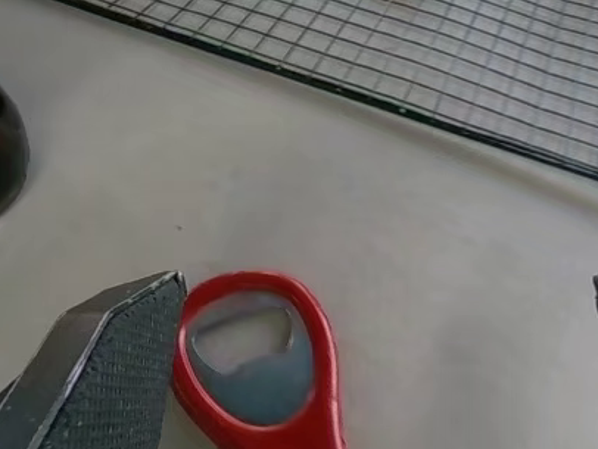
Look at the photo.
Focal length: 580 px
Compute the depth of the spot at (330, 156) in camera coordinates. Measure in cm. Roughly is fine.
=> 20 centimeters
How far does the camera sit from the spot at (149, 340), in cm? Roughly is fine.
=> 9 centimeters
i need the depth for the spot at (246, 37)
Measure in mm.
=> 235 millimeters
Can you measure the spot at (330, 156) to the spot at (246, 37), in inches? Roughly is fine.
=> 3 inches
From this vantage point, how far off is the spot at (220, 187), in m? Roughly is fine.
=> 0.19 meters
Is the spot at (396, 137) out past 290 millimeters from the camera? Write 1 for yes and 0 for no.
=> 0
